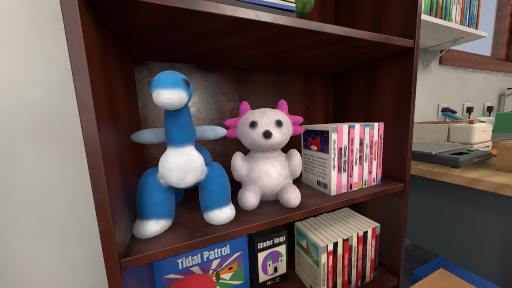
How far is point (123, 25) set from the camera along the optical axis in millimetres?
313

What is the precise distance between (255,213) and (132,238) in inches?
9.23

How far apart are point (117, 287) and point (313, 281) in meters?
0.485

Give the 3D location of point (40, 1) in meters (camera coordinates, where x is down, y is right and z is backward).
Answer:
(-0.331, -0.501, -0.421)

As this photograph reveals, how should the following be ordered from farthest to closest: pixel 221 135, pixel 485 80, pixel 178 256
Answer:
pixel 485 80
pixel 178 256
pixel 221 135

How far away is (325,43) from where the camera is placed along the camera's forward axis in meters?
0.428

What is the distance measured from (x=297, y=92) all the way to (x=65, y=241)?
2.727 feet

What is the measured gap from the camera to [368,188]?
50.6 centimetres

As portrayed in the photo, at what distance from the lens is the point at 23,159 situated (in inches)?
17.24

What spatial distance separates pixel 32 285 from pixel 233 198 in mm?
565

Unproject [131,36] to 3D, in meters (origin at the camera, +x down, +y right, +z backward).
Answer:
(-0.209, -0.242, -0.353)

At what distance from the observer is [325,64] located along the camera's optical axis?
0.599 m

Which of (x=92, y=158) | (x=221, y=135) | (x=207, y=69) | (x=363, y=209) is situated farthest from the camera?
(x=363, y=209)

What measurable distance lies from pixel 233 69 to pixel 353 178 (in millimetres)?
483

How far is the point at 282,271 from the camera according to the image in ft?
1.895

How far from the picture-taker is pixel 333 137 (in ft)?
1.477

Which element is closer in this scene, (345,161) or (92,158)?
(92,158)

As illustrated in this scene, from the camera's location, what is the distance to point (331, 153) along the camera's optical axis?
0.455m

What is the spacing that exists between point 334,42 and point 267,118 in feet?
0.781

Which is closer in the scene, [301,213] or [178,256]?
[301,213]

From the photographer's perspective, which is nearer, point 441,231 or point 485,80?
point 441,231

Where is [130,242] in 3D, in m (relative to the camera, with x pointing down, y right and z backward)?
(0.173, -0.220, -0.318)

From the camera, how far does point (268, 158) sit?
17.36 inches
